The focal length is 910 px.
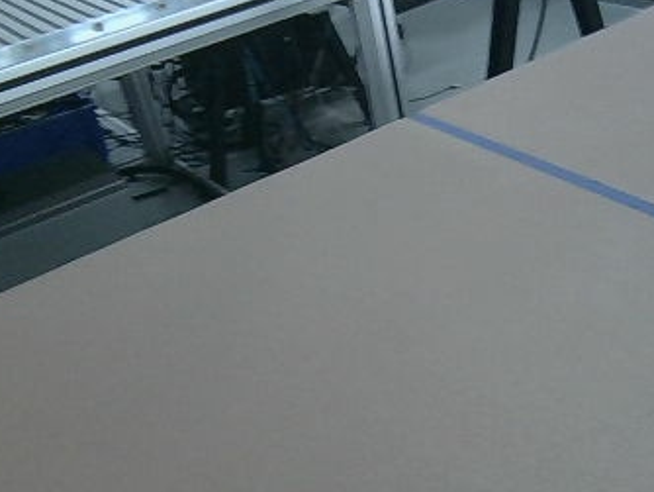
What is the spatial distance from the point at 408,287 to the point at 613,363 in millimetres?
116

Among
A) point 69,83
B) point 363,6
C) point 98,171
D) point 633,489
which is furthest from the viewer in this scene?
point 98,171

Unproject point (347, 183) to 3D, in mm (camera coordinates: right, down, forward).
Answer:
(13, -38, 553)

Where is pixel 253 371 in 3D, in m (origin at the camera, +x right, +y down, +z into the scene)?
(-0.032, 0.056, 0.414)

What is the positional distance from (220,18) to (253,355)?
822 millimetres

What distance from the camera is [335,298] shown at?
45.0cm

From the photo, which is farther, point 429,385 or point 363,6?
point 363,6

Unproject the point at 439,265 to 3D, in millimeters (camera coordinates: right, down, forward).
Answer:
(57, 10, 457)

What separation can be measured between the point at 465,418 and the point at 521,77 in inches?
13.89

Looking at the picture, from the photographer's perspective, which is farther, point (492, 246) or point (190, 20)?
point (190, 20)

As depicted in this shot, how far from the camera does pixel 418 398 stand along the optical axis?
0.38 meters

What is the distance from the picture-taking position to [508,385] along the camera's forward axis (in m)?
0.37

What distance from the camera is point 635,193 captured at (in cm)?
47.8

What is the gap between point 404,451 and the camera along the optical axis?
1.146 ft

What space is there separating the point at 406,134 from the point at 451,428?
0.28m

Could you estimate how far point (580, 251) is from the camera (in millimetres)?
442

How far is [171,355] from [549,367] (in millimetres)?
176

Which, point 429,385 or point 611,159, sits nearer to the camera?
point 429,385

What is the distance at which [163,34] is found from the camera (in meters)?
1.14

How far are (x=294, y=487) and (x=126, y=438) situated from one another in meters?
0.09

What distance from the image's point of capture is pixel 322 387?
39.4cm

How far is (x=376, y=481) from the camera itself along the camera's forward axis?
33.9 cm

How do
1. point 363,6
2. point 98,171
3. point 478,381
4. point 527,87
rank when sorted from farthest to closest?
point 98,171 → point 363,6 → point 527,87 → point 478,381
